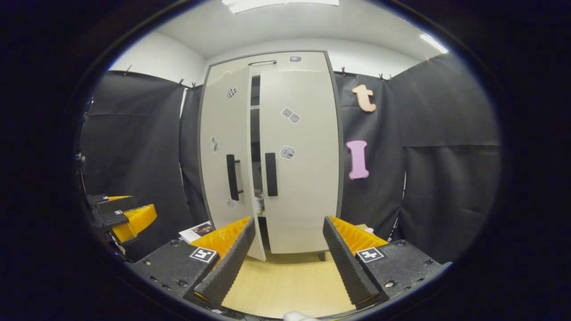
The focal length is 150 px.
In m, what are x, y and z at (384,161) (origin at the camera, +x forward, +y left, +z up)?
(0.941, -0.773, 0.022)

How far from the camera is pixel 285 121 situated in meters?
0.42

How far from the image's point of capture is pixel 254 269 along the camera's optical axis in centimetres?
47.0

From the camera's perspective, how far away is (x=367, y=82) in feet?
2.95

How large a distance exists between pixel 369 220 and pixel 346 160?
0.64m

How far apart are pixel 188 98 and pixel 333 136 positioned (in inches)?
58.51

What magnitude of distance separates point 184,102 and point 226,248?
1.62 metres

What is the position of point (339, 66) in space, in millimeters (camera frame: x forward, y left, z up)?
(934, -477, 1012)

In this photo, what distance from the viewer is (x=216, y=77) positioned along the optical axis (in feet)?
1.55

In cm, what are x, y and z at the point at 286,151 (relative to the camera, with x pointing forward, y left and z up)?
(43.3, 0.2, 4.4)

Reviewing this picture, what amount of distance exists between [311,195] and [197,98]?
141.9 centimetres

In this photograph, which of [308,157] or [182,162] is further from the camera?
[182,162]

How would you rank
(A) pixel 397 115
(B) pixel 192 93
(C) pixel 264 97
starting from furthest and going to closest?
(B) pixel 192 93 > (A) pixel 397 115 > (C) pixel 264 97

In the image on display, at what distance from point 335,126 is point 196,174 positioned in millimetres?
1214

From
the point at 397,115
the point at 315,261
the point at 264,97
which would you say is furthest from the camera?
the point at 397,115

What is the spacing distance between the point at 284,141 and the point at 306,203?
238 millimetres

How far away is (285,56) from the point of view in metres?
0.44

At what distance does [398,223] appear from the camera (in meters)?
0.92

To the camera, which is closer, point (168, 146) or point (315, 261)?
point (315, 261)

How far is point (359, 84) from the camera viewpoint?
0.92 m

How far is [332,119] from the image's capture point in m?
0.43

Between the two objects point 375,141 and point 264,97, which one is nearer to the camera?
point 264,97

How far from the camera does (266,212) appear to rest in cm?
45.1
